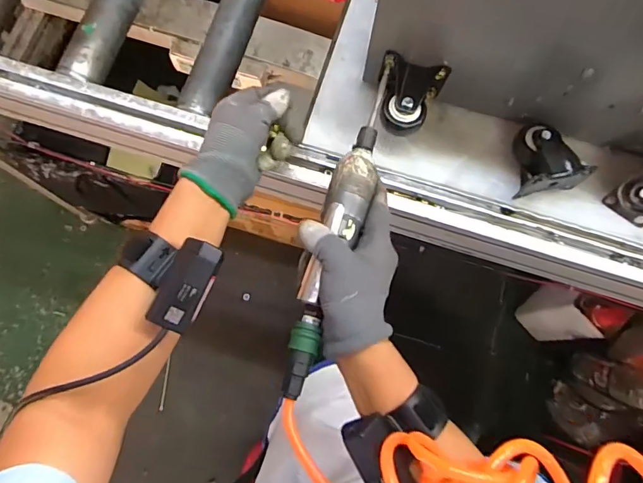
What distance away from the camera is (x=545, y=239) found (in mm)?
486

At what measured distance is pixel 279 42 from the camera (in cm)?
81.1

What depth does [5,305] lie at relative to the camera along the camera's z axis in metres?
1.189

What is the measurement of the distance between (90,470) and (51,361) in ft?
0.266

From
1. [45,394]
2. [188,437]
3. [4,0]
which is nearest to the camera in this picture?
[45,394]

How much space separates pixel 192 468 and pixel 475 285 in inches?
35.13

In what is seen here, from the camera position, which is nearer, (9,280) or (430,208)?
(430,208)

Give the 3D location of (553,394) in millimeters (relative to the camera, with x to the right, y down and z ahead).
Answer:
(629, 413, 1209)

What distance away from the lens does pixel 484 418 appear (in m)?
1.196

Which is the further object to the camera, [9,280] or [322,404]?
[9,280]

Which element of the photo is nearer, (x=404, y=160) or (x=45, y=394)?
(x=45, y=394)

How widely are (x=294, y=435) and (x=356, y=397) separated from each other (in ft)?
0.193

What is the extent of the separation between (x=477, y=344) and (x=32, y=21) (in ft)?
4.175

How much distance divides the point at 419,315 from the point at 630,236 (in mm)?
832

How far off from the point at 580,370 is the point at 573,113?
0.742m

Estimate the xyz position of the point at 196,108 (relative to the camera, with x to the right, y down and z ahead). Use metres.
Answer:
(-0.142, -0.151, 0.508)

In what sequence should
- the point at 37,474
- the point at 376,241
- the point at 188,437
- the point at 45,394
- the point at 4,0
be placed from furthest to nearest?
1. the point at 188,437
2. the point at 4,0
3. the point at 376,241
4. the point at 45,394
5. the point at 37,474

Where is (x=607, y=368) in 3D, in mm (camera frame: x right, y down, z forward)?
(599, 266, 934)

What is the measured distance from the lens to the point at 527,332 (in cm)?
121.6

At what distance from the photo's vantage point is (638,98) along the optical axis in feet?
1.409

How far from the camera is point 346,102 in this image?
1.653 ft

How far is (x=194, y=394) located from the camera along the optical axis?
1188 millimetres

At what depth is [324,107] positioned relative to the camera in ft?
1.651
